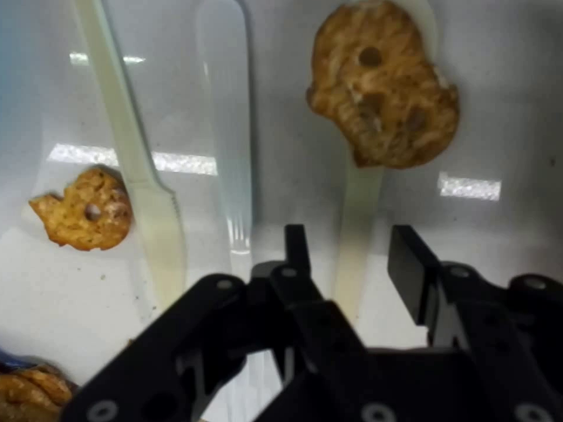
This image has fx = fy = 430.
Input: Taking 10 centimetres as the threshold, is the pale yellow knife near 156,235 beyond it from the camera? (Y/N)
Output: Y
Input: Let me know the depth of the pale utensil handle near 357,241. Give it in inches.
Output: The pale utensil handle near 357,241 is at a depth of 6.9 inches.
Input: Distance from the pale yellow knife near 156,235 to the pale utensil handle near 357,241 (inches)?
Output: Between the pale utensil handle near 357,241 and the pale yellow knife near 156,235, the distance is 3.3 inches.
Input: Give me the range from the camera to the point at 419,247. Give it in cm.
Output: In camera coordinates, the point at 419,247 has a depth of 14.7 centimetres.
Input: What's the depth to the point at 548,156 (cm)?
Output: The point at 548,156 sits 16.3 centimetres from the camera.
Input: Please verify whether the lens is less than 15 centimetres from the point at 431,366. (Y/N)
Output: Y
